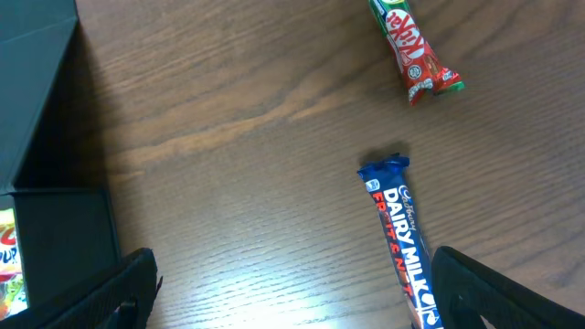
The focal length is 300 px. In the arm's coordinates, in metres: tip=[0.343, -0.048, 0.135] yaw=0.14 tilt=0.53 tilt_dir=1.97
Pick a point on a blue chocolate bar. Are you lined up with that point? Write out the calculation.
Blue chocolate bar: pixel (380, 174)
Where the gripper would land: (317, 221)
Offset right in the picture ≈ 0.048 m
Offset up in the picture ≈ 0.038 m
Picture right, in the arm's axes = (cos(yaw), sin(yaw)) = (cos(0.14), sin(0.14)) = (0.990, 0.140)
Picture up, in the arm's axes = (-sin(yaw), cos(yaw)) = (-0.140, 0.990)
Move = offset right · picture right + offset up · picture up = 0.048 · (0.990, 0.140) + 0.038 · (-0.140, 0.990) = (0.042, 0.044) m
Target = tip + move = (0.343, -0.048) + (0.042, 0.044) = (0.385, -0.004) m
Distance to move = √(0.042² + 0.044²) = 0.061 m
Lined up (within 0.02 m)? 0.061 ≥ 0.02, so no
